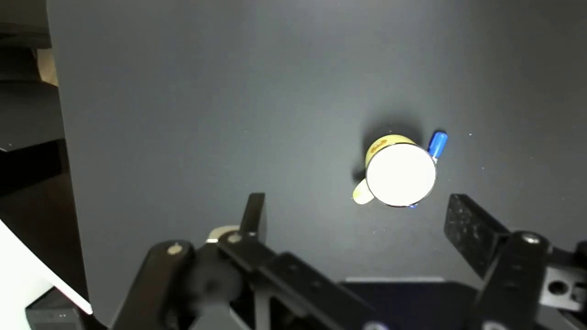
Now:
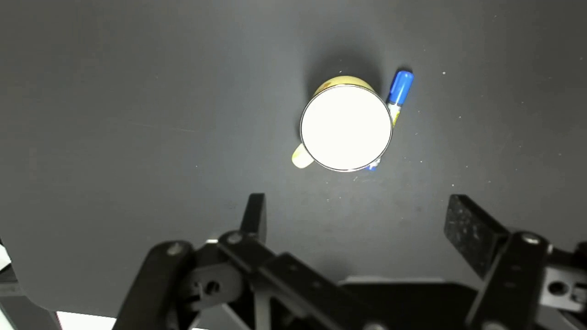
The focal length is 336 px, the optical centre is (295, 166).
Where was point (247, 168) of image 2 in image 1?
[309, 204]
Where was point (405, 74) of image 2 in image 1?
[441, 135]
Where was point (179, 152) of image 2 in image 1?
[255, 190]
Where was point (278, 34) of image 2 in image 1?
[344, 102]
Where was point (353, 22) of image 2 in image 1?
[402, 95]
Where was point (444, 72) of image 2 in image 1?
[470, 134]
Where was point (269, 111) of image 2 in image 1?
[332, 159]
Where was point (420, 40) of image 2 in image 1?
[453, 110]
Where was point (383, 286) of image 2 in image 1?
on the gripper
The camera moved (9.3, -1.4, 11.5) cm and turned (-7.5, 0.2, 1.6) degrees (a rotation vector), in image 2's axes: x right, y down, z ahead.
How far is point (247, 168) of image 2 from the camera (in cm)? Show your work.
Same point in image 1: (309, 204)
Lens distortion: small
Corrected for the turn = (309, 204) rotated by (7.5, -0.2, -1.6) degrees = (308, 159)
Parallax in x = 308 - 247 = 61 px
Pixels from centre = 308 - 295 = 13 px
Depth = (focal length * move right - pixels from centre * move ahead) / parallax = (336 * 9.3 - 13 * 11.5) / 61 = (3124.8 - 149.5) / 61 = 2975.3 / 61 = 48.8 cm
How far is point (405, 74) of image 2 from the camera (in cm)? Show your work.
Same point in image 1: (441, 135)
Lens distortion: small
Corrected for the turn = (441, 135) rotated by (7.5, -0.2, -1.6) degrees = (441, 86)
Parallax in x = 441 - 405 = 36 px
Pixels from centre = 441 - 295 = 146 px
Depth = (focal length * move right - pixels from centre * move ahead) / parallax = (336 * 9.3 - 146 * 11.5) / 36 = (3124.8 - 1679) / 36 = 1445.8 / 36 = 40.2 cm
